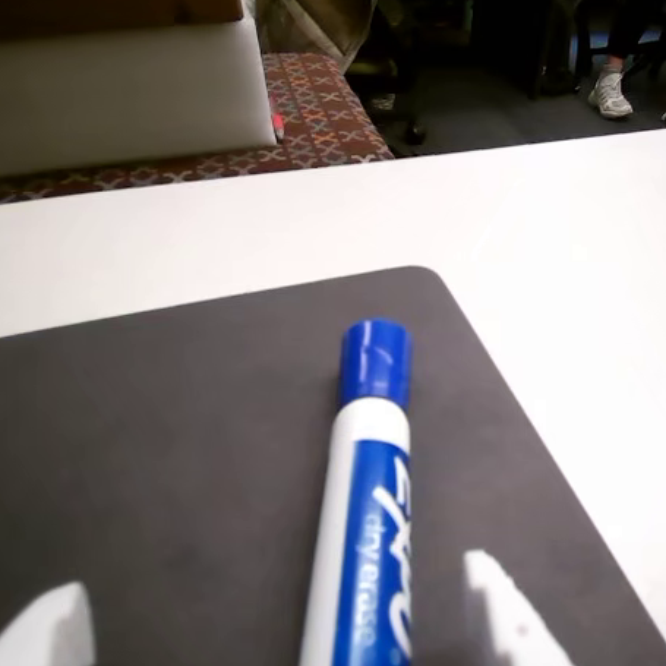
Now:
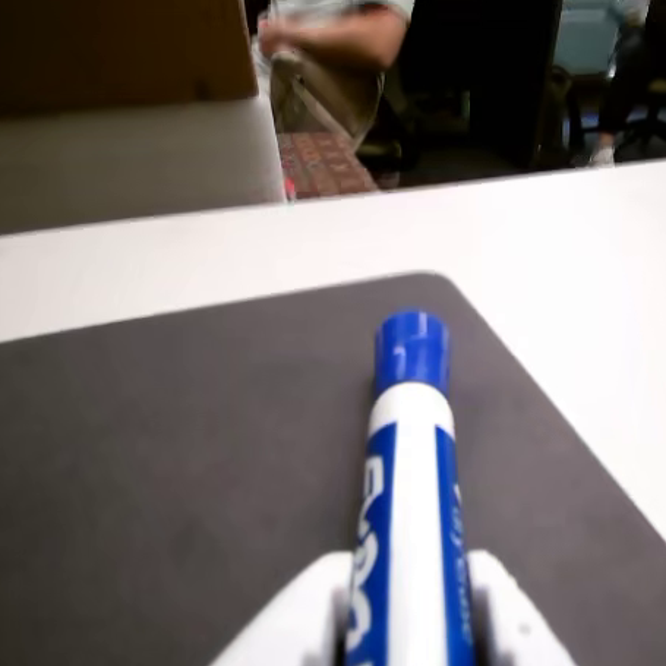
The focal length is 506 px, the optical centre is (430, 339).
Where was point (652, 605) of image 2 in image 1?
[597, 629]
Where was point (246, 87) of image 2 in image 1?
[230, 10]
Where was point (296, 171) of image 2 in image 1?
[284, 101]
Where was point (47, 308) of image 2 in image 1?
[32, 297]
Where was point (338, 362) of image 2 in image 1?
[323, 369]
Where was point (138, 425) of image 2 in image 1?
[129, 435]
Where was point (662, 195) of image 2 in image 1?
[658, 174]
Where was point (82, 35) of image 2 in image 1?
out of view
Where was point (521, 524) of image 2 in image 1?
[488, 547]
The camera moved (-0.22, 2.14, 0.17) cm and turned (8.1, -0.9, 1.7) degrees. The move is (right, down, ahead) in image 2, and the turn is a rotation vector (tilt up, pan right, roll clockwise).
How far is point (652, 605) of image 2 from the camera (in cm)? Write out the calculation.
In image 1: (597, 629)
Lens distortion: small
With the camera's turn undone = (597, 629) rotated by (-8.1, 0.9, -1.7) degrees = (634, 729)
Parallax in y = 729 - 605 = 124 px
Pixels from centre = 729 - 339 = 390 px
Depth = (focal length · move down - pixels from centre · move ahead) / parallax = (506 · 2.14 - 390 · 0.17) / 124 = (1082.84 - 66.3) / 124 = 1016.54 / 124 = 8.2 cm
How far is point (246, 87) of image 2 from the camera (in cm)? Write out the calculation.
In image 1: (230, 10)
Lens distortion: small
With the camera's turn undone = (230, 10) rotated by (-8.1, 0.9, -1.7) degrees = (246, 111)
Parallax in y = 111 - 87 = 24 px
Pixels from centre = 111 - 339 = -228 px
Depth = (focal length · move down - pixels from centre · move ahead) / parallax = (506 · 2.14 - (-228) · 0.17) / 24 = (1082.84 - (-38.76)) / 24 = 1121.6 / 24 = 46.7 cm
